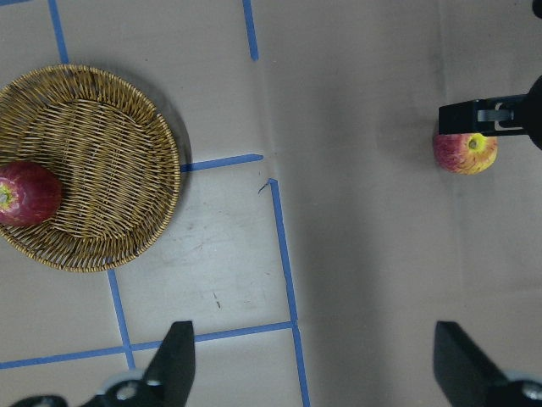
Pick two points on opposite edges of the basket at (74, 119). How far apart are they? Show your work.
Real span ≈ 24.7 cm
Opposite edges: (90, 67), (90, 271)
Span in pixels = 271 - 67 = 204 px
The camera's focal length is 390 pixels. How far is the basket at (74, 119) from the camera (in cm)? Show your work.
Depth = focal length * real span / span in pixels = 390 * 24.7 / 204 = 47.2 cm
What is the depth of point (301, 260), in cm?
53.5
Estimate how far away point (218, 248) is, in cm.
53.1
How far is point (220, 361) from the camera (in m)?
0.555
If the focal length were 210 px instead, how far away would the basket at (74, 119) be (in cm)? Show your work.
Depth = focal length * real span / span in pixels = 210 * 24.7 / 204 = 25.4 cm
